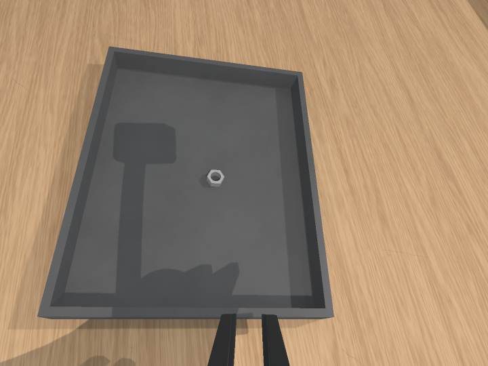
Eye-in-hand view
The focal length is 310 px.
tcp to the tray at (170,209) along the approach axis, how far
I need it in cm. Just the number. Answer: 10.1
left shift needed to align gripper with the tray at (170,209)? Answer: yes
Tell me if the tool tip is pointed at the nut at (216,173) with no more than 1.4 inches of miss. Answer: no
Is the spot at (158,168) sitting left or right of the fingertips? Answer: left
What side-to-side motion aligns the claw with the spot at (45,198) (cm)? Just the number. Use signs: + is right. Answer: -15.9
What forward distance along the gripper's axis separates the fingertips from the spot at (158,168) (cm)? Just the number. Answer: 12.4
